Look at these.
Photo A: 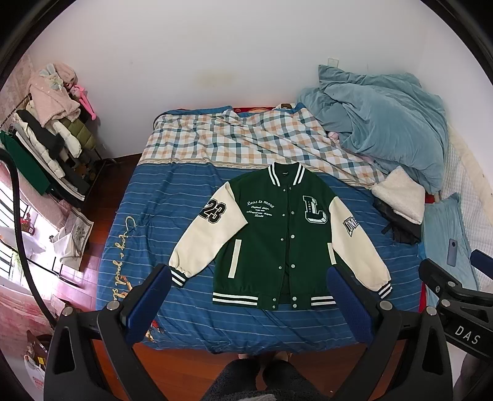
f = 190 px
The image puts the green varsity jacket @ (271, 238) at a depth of 701mm.
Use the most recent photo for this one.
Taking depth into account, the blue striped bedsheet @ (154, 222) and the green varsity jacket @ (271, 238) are 503mm apart.
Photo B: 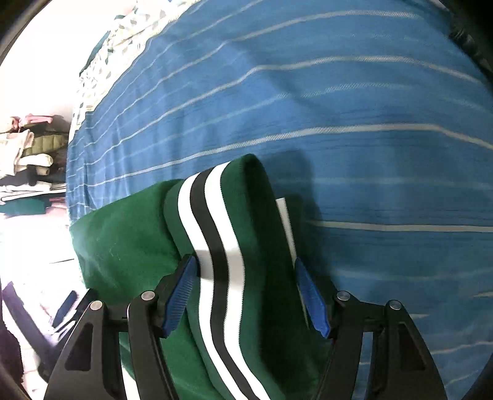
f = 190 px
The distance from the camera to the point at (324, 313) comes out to 66mm.
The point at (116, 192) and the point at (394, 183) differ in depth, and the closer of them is the point at (394, 183).
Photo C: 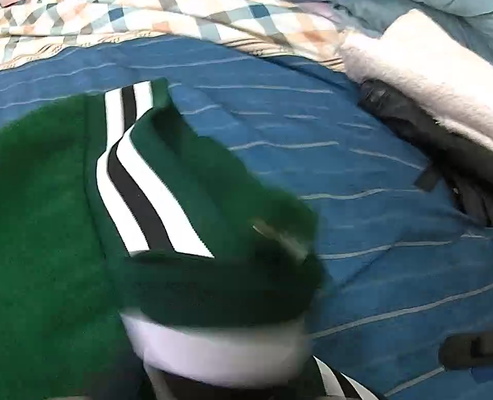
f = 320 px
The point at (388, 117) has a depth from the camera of 375mm.
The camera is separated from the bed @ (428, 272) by 250mm.
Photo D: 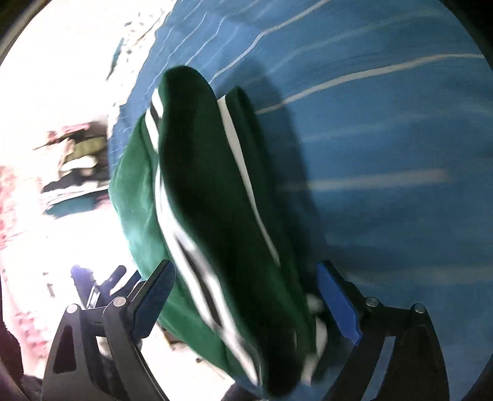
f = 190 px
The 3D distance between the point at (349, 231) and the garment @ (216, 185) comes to 104mm.
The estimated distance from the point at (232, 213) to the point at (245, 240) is 20mm.
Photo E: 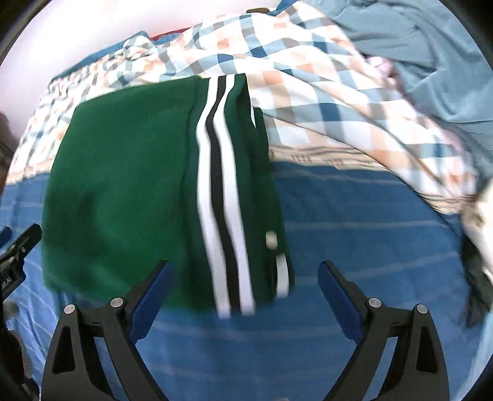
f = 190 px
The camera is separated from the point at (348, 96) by 293mm.
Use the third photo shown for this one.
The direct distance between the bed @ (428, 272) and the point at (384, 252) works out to 53mm.
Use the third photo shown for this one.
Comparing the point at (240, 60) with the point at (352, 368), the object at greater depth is the point at (240, 60).
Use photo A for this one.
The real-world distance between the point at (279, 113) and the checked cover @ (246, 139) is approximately 267mm.
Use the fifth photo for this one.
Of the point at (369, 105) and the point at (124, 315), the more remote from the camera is the point at (369, 105).
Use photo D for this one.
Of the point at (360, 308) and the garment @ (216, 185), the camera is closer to the point at (360, 308).
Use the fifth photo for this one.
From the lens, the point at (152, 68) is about 418mm away.
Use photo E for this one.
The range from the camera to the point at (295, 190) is 304mm.
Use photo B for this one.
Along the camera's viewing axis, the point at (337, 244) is 124mm out.
